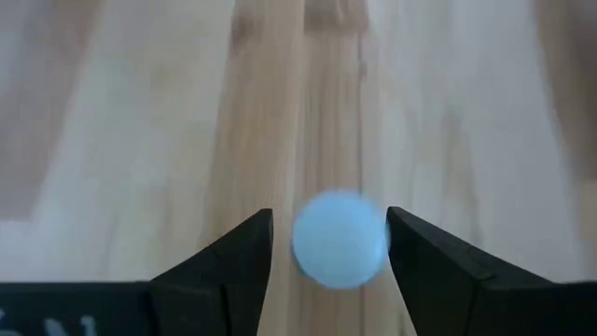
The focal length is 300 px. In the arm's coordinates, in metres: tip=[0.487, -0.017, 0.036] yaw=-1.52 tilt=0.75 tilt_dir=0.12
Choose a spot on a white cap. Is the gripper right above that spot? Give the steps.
White cap: pixel (339, 240)
Where the gripper would land: (331, 221)
Error right in the image ≈ 0.000 m
Error up in the image ≈ -0.011 m
Image right, in the arm's axes = (cos(yaw), sin(yaw)) = (cos(-1.52), sin(-1.52)) = (0.051, -0.999)
Image up, in the arm's axes = (-sin(yaw), cos(yaw)) = (0.999, 0.051)
Move = error right · image right + error up · image up = 0.000 · (0.051, -0.999) + (-0.011) · (0.999, 0.051) = (-0.011, -0.001) m
Target = tip + move = (0.487, -0.017) + (-0.011, -0.001) = (0.476, -0.018) m
Length of the move = √((-0.011)² + (-0.001)²) = 0.011 m
Lined up (within 0.02 m)? 0.011 < 0.02, so yes
